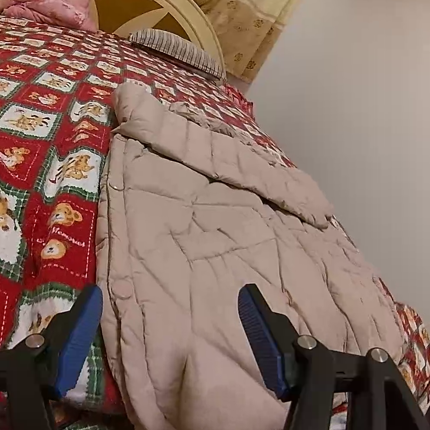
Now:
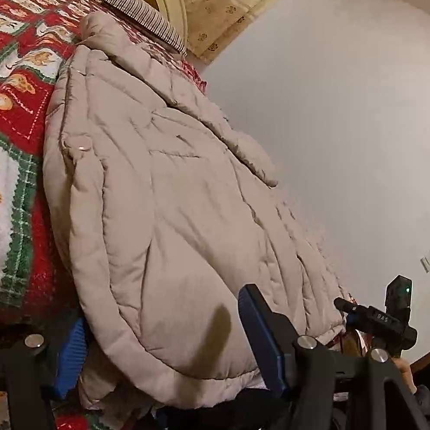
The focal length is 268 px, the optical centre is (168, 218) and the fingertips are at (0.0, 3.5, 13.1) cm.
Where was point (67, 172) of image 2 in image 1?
[117, 318]
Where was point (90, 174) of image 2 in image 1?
[133, 327]
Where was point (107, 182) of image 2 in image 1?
[146, 330]
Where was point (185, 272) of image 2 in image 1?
[217, 379]
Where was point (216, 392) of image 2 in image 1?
out of view
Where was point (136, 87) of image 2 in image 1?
[175, 178]
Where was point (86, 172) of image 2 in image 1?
[129, 326]
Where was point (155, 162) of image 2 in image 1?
[194, 276]
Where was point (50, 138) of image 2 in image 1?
[101, 281]
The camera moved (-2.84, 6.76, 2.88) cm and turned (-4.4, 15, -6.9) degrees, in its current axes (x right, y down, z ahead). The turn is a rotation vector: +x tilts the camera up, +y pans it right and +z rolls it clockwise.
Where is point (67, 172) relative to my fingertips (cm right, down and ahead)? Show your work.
Same point in image 1: (117, 318)
Lens distortion: too large to triangulate
Depth: about 11.9 cm
Right of the camera: about -4.8 cm
Down from the camera: about -2.2 cm
Offset = (right, down, depth) - fingertips = (-4.8, -2.2, 11.9) - (0.0, 3.5, 13.1) = (-4.8, -5.7, -1.2) cm
Between the fingers? no
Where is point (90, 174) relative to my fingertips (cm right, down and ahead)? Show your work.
Same point in image 1: (133, 327)
Lens distortion: small
Without the rotation = (133, 327) rotated by (4.4, -15, 6.9) degrees = (47, 302)
Disparity in y = 302 - 174 = 128 px
Pixels from centre = 302 - 218 = 84 px
Depth = (focal length * move down - pixels from centre * move ahead) / disparity = (268 * 6.76 - 84 * 2.88) / 128 = (1811.68 - 241.92) / 128 = 1569.76 / 128 = 12.3 cm
Right of the camera = (x - centre x) * depth / focal length = (90 - 168) * 12.3 / 268 = -3.6 cm
Down from the camera = (y - centre y) * depth / focal length = (174 - 218) * 12.3 / 268 = -2.0 cm
Offset = (right, down, depth) - fingertips = (-3.6, -2.0, 12.3) - (0.0, 3.5, 13.1) = (-3.6, -5.5, -0.8) cm
Between the fingers? no
